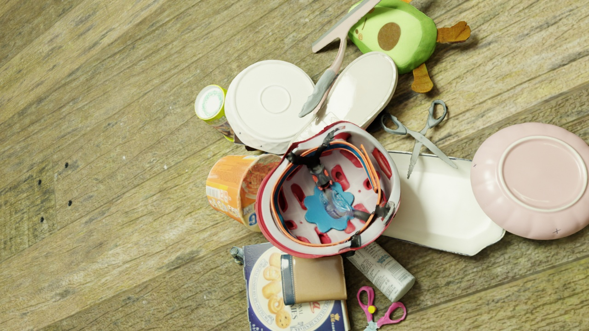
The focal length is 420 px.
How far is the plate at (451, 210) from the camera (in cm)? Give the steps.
Edge pixels: (383, 231), (505, 231)
Physical size ≈ 21.5 cm
Size in the image = 505 - 383 = 122 px
Depth = focal length * physical size / size in the image = 420 * 21.5 / 122 = 74.0 cm
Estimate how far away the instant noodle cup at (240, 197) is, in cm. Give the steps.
Edge pixels: (274, 154), (252, 231)
Physical size ≈ 15.7 cm
Size in the image = sqrt((274 - 252)^2 + (231 - 154)^2) = 80 px
Depth = focal length * physical size / size in the image = 420 * 15.7 / 80 = 82.4 cm
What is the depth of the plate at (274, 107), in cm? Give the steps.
Edge pixels: (269, 59), (269, 153)
Physical size ≈ 19.4 cm
Size in the image = 153 - 59 = 94 px
Depth = focal length * physical size / size in the image = 420 * 19.4 / 94 = 86.7 cm
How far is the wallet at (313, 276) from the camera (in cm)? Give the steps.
Edge pixels: (281, 279), (345, 279)
Physical size ≈ 11.4 cm
Size in the image = 345 - 281 = 64 px
Depth = focal length * physical size / size in the image = 420 * 11.4 / 64 = 74.8 cm
